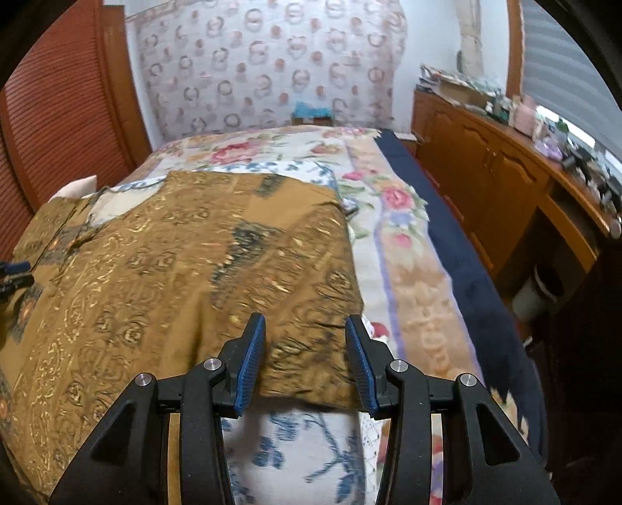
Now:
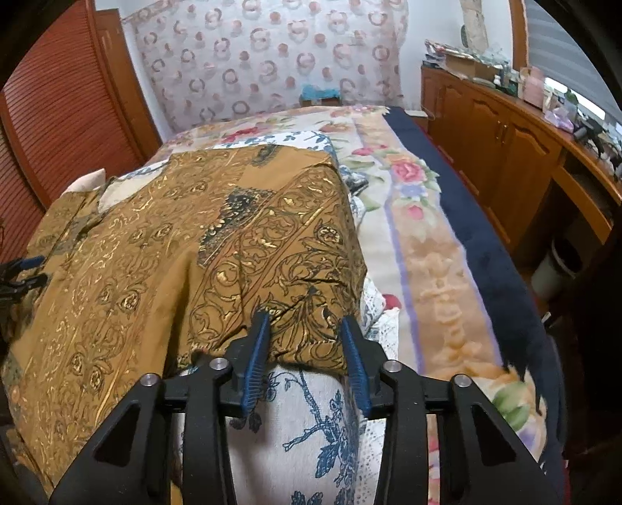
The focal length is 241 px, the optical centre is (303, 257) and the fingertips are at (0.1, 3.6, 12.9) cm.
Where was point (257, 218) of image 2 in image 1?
[267, 258]
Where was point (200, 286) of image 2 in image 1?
[213, 328]
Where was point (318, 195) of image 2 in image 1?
[327, 237]
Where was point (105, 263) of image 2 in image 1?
[100, 287]
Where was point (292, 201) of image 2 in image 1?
[302, 243]
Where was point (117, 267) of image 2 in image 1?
[115, 293]
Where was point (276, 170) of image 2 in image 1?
[283, 205]
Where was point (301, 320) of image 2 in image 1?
[321, 363]
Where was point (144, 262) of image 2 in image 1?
[145, 292]
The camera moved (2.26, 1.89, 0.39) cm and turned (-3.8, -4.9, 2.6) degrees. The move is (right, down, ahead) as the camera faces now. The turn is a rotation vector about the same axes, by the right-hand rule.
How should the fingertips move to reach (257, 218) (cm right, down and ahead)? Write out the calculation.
Same point in image 1: (267, 258)
Lens distortion: small
Without the rotation = (267, 258) rotated by (3.8, 4.9, -2.6) degrees = (288, 243)
Parallax in x = 288 − 257 = 31 px
Pixels from centre = 288 − 303 = -15 px
Depth = (focal length × move right − pixels from centre × move ahead) / parallax = (241 × 2.26 − (-15) × 0.39) / 31 = (544.66 − (-5.85)) / 31 = 550.51 / 31 = 17.8 cm
Right of the camera = (x − centre x) × depth / focal length = (257 − 303) × 17.8 / 241 = -3.4 cm
Down from the camera = (y − centre y) × depth / focal length = (218 − 257) × 17.8 / 241 = -2.9 cm
Offset = (right, down, depth) − fingertips = (-3.4, -2.9, 17.8) − (0.1, 3.6, 12.9) = (-3.5, -6.5, 4.9) cm
Would the fingertips close on that exact spot? no
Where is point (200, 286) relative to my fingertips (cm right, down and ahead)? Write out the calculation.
Same point in image 1: (213, 328)
Lens distortion: small
Without the rotation = (213, 328) rotated by (3.8, 4.9, -2.6) degrees = (240, 313)
Parallax in x = 240 − 200 = 40 px
Pixels from centre = 240 − 303 = -63 px
Depth = (focal length × move right − pixels from centre × move ahead) / parallax = (241 × 2.26 − (-63) × 0.39) / 40 = (544.66 − (-24.57)) / 40 = 569.23 / 40 = 14.2 cm
Right of the camera ≈ -6.5 cm
Down from the camera ≈ 1.9 cm
Offset = (right, down, depth) − fingertips = (-6.5, 1.9, 14.2) − (0.1, 3.6, 12.9) = (-6.6, -1.7, 1.3) cm
Would the fingertips close on that exact spot? no
